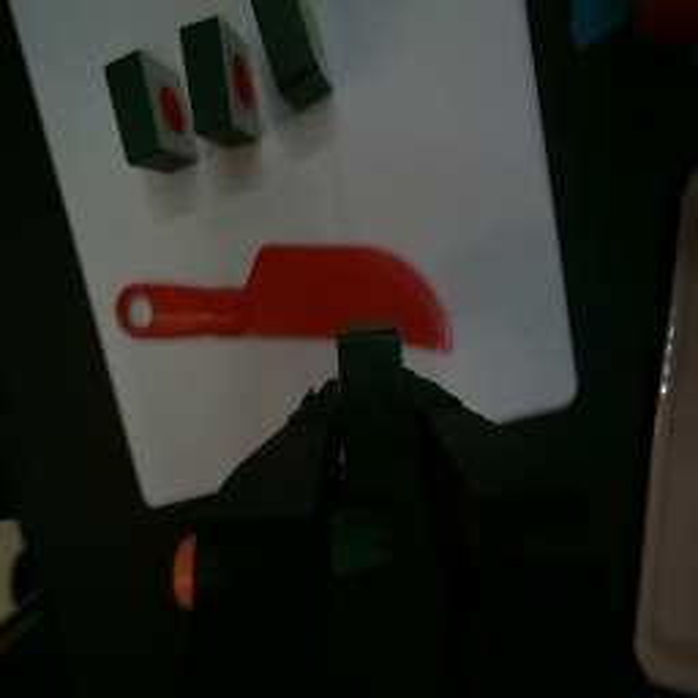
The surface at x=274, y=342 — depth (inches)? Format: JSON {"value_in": 9.7}
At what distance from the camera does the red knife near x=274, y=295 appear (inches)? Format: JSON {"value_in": 9.5}
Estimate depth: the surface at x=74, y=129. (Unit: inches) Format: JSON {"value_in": 9.6}
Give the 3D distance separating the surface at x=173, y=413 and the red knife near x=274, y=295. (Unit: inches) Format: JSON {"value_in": 3.5}
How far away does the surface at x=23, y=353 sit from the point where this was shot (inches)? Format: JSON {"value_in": 10.8}
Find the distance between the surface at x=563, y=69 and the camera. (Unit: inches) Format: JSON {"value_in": 7.9}
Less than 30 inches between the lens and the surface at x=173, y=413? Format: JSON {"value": true}
